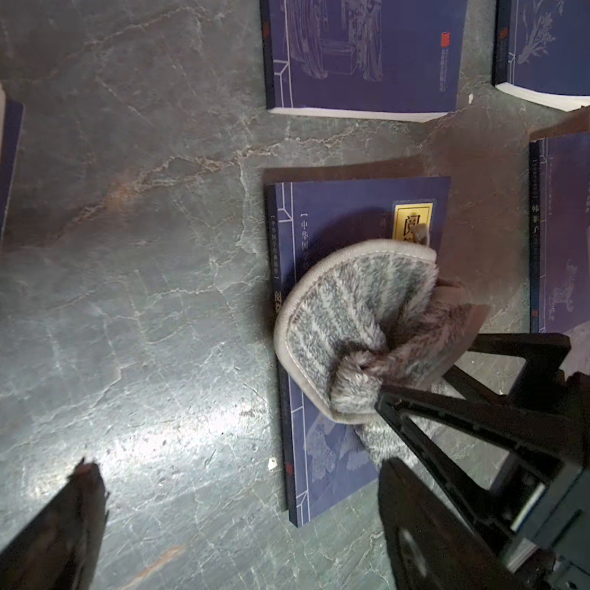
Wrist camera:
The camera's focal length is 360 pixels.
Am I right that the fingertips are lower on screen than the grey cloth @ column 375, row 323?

Yes.

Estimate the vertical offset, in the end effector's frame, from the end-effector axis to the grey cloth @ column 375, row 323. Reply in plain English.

The TCP, moving up or down in the end effector's frame to center on the grey cloth @ column 375, row 323, needs to go 3.4 cm down.

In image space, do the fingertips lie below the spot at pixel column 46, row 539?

No.

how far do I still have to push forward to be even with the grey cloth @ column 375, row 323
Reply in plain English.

Counting only the direction the gripper points, the grey cloth @ column 375, row 323 is ahead of the jaw tips by 11.9 cm.

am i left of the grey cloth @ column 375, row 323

Yes.

